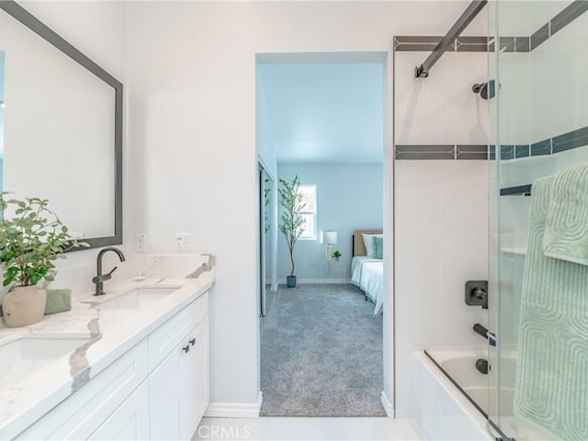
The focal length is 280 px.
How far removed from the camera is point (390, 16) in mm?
1720

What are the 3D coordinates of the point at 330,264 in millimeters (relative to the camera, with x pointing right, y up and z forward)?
(765, -902, 5688)

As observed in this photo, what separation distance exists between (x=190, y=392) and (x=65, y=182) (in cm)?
121

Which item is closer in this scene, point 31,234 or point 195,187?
point 31,234

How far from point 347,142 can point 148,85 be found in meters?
3.24

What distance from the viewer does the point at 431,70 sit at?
172 centimetres

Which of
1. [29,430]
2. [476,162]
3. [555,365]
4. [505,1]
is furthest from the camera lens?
[476,162]

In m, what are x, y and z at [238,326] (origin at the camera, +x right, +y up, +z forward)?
(-0.35, -0.67, 1.78)

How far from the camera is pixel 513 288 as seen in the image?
109 centimetres

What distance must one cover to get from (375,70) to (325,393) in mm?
2751

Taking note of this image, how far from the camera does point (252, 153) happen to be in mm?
1772

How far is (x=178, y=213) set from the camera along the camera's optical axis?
1.81m

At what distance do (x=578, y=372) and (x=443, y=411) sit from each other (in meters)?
0.86

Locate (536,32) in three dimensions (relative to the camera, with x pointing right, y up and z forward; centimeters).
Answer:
(111, 86, 123)

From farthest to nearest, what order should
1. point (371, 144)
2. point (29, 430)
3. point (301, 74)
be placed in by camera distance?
point (371, 144) → point (301, 74) → point (29, 430)

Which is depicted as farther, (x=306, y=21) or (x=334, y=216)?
(x=334, y=216)

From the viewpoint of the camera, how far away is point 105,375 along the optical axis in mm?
824

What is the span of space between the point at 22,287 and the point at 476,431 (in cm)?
187

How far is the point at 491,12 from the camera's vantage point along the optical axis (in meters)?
1.26

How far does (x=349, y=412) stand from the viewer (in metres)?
1.79

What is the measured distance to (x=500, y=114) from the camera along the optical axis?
1219 mm

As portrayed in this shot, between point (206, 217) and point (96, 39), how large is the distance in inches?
45.7

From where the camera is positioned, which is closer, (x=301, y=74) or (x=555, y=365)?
(x=555, y=365)
